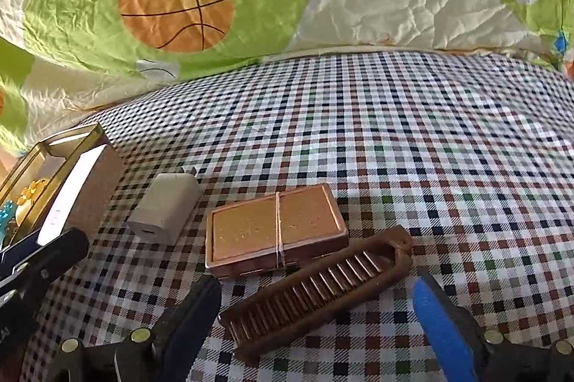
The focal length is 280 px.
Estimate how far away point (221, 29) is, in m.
0.281
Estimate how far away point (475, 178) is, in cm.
16.9
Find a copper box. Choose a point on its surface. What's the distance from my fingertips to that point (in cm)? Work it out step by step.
Where the fingertips would meet: pixel (318, 279), depth ≈ 12.9 cm
Copper box: pixel (283, 229), depth ≈ 13.9 cm
Forward = object depth - fingertip depth = 13.9 - 12.9 = 1.0 cm
Right of the fingertips ≈ -1.7 cm
Down from the fingertips ≈ -2.3 cm
Distance = sqrt(forward^2 + right^2 + down^2) = sqrt(1.0^2 + (-1.7)^2 + (-2.3)^2) = 3.0 cm
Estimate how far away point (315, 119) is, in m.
0.235
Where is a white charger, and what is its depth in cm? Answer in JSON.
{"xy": [163, 211], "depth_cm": 15.4}
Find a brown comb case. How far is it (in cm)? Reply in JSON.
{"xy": [301, 302], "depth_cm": 12.0}
